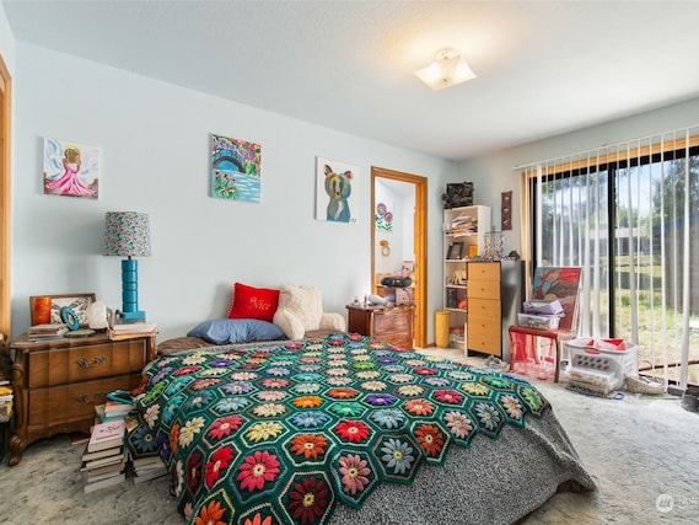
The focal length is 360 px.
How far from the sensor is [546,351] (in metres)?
3.71

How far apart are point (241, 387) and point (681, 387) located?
146 inches

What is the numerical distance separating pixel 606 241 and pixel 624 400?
1571mm

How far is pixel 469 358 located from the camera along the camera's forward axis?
14.3 ft

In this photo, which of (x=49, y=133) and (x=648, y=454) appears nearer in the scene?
(x=648, y=454)

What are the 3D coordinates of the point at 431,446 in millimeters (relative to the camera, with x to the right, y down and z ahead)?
(295, 657, 1281)

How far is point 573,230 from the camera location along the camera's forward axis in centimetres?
391

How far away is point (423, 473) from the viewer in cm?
122

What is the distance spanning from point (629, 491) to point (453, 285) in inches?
129

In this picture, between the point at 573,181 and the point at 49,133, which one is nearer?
the point at 49,133

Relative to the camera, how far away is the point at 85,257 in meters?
2.65

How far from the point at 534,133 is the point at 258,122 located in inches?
118

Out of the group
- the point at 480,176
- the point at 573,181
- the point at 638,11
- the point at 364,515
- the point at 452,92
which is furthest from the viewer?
the point at 480,176

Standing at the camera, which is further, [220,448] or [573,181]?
[573,181]

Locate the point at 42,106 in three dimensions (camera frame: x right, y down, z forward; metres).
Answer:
(-2.12, -1.08, 2.52)

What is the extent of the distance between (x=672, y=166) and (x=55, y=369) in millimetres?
5056

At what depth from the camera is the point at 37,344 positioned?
2076 millimetres

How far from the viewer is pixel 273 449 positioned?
1.12 metres

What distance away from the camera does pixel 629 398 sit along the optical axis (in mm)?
3022

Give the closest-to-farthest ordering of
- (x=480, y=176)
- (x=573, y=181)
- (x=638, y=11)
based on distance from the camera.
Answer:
(x=638, y=11), (x=573, y=181), (x=480, y=176)

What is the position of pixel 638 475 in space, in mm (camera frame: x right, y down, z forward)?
(1530, 1125, 1890)

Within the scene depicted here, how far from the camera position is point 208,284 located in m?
3.15

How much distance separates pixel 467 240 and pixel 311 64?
10.4 ft
